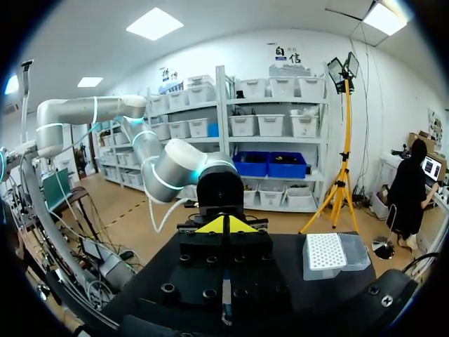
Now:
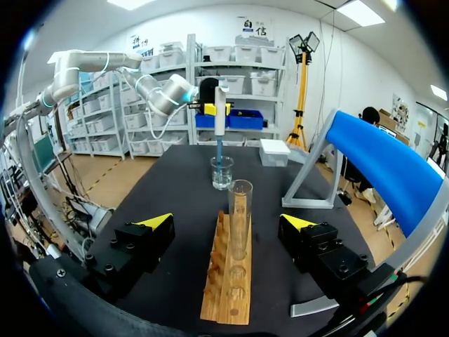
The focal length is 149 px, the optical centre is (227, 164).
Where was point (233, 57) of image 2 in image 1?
[269, 92]
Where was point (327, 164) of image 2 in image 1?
[372, 208]
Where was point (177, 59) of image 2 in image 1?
[207, 95]
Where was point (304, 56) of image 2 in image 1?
[347, 84]
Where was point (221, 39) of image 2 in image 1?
[254, 70]
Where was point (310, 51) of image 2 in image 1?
[351, 77]
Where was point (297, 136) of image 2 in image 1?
[343, 184]
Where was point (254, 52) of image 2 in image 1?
[291, 84]
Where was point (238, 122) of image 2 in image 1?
[278, 170]
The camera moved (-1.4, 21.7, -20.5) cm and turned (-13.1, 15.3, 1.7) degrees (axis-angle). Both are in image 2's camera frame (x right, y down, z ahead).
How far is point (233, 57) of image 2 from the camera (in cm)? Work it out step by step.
Same point in image 1: (269, 92)
Lens distortion: too large to triangulate
Depth: about 160.6 cm
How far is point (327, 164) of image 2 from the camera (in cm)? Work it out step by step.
Same point in image 1: (372, 208)
Lens distortion: too large to triangulate
Depth: about 208.5 cm
